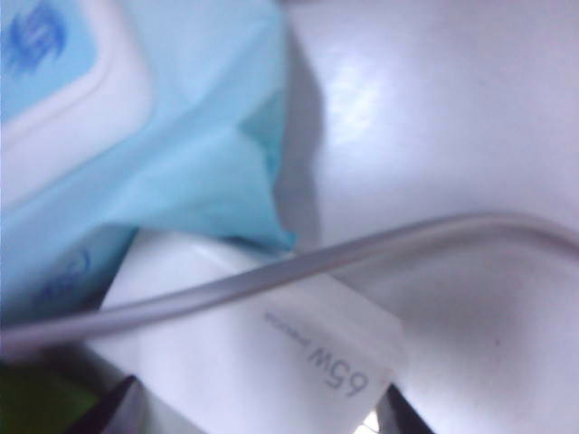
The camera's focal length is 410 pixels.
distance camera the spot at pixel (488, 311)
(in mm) 115
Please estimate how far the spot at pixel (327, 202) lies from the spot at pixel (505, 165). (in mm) 49
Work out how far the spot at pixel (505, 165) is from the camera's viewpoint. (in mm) 111
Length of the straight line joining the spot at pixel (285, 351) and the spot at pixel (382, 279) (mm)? 41
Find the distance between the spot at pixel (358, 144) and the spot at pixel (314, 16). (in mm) 39
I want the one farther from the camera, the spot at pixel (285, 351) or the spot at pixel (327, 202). spot at pixel (327, 202)
